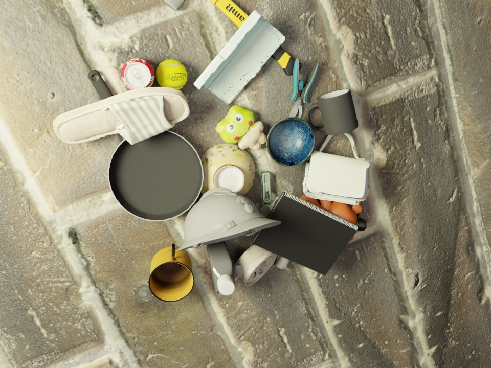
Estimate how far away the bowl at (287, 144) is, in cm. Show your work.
Edges: (290, 117), (290, 166)
Real span ≈ 11.4 cm
Apparent span = 166 - 117 = 49 px
Focal length ≈ 470 px
Depth = focal length · real span / apparent span = 470 · 11.4 / 49 = 109.3 cm
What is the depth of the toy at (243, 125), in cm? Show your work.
Edges: (227, 112), (265, 143)
Real span ≈ 11.1 cm
Apparent span = √((265 - 227)² + (143 - 112)²) = 49 px
Depth = focal length · real span / apparent span = 470 · 11.1 / 49 = 106.5 cm
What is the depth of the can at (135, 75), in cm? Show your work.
Edges: (120, 74), (154, 74)
Real span ≈ 7.0 cm
Apparent span = 154 - 120 = 34 px
Depth = focal length · real span / apparent span = 470 · 7.0 / 34 = 96.8 cm
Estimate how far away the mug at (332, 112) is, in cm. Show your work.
Edges: (307, 114), (355, 114)
Real span ≈ 11.4 cm
Apparent span = 355 - 307 = 48 px
Depth = focal length · real span / apparent span = 470 · 11.4 / 48 = 111.6 cm
